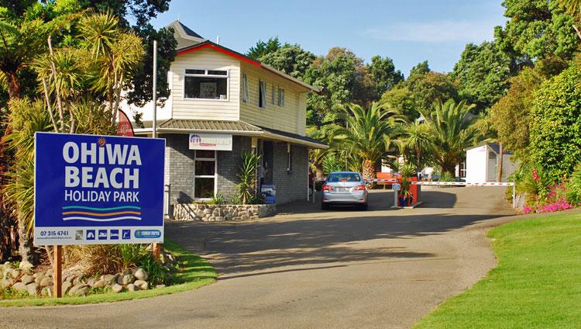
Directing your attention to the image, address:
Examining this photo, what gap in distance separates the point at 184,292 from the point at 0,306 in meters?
2.66

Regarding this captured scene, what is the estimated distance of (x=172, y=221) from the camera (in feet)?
71.3

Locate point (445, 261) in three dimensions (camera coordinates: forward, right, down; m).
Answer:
(12.79, 3.13, 1.96)

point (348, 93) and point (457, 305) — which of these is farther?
point (348, 93)

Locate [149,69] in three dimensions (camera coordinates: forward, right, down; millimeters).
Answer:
(18297, -4074, -2734)

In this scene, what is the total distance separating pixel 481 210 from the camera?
83.3 ft

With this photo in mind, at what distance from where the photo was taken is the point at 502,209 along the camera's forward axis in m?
25.8

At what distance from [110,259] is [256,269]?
276cm

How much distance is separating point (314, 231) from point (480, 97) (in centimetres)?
5350

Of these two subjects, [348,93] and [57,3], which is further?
[348,93]

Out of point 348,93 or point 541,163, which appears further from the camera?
point 348,93

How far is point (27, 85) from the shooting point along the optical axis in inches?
647

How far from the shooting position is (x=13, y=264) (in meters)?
14.1

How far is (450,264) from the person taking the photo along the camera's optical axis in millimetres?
12391

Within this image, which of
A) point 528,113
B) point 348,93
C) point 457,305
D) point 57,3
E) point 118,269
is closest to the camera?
point 457,305

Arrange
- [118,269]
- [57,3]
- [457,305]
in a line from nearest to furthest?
[457,305], [118,269], [57,3]

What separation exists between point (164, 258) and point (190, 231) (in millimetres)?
5819

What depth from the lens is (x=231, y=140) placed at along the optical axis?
23094 millimetres

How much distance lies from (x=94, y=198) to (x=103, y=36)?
4.07m

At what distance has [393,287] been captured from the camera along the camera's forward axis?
1005 centimetres

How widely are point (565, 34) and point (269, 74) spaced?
13.6 metres

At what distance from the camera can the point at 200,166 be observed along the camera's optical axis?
78.4 ft

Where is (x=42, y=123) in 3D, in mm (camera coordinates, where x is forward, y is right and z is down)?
(13648, -5337, -874)
